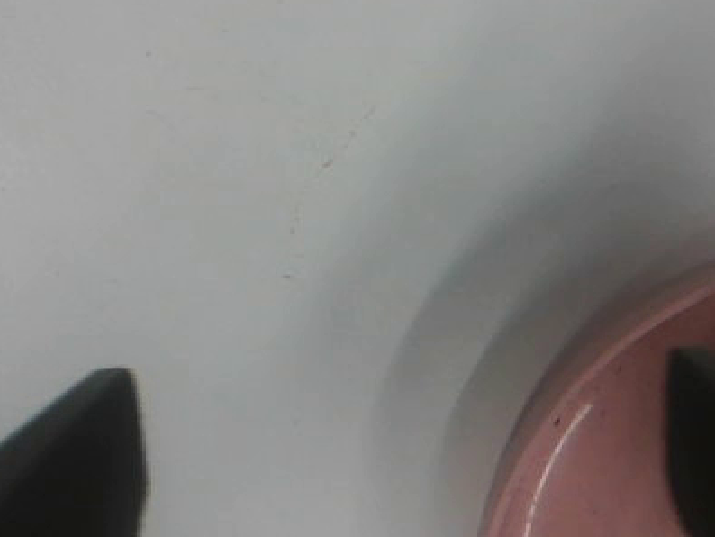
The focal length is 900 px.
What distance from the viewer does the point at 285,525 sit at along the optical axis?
0.873 feet

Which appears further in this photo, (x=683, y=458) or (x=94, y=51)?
(x=94, y=51)

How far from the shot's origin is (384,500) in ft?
0.88

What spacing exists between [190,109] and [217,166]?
17mm

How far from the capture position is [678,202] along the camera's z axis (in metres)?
0.26

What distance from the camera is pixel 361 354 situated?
25.9 centimetres

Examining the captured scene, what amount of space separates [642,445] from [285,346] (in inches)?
5.99

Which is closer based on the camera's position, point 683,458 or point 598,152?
point 683,458

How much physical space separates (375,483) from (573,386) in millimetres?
64

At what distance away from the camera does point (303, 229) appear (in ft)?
0.82

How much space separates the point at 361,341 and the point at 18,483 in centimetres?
17.6

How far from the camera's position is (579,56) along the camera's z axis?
251 mm

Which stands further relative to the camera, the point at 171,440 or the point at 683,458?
the point at 171,440

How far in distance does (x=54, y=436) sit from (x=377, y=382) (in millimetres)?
172

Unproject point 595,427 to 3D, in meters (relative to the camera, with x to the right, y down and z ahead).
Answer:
(0.070, 0.047, 0.270)

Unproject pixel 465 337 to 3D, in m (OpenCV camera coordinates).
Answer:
(0.031, 0.020, 0.262)

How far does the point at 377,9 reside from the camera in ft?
0.79

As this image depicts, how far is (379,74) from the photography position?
0.24m

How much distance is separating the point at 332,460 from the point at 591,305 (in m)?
0.09

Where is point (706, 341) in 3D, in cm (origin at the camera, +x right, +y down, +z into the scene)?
(10.3, 2.1, 26.6)

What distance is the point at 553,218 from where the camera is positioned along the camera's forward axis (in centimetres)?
25.9
